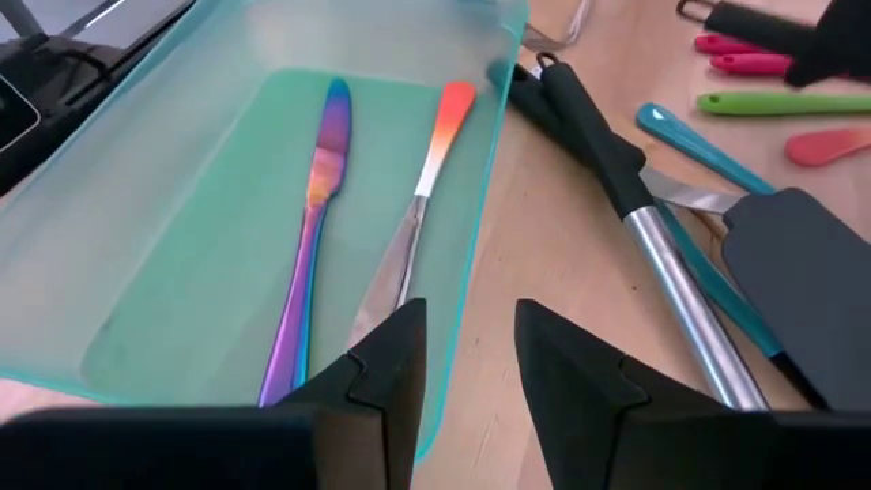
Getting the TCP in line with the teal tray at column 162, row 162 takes 0.181 meters left and 0.005 meters up.
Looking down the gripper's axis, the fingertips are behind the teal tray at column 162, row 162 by 0.179 meters.
